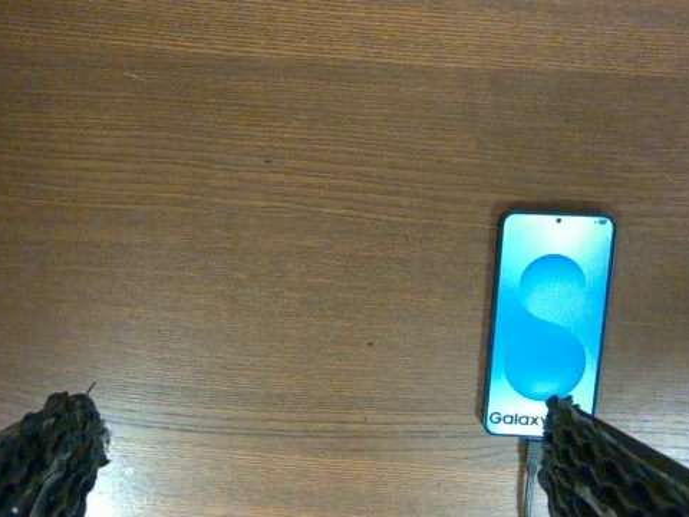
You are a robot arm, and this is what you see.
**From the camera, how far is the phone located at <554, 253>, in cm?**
about 31.4cm

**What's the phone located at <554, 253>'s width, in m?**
about 0.076m

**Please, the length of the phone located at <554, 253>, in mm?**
about 158mm

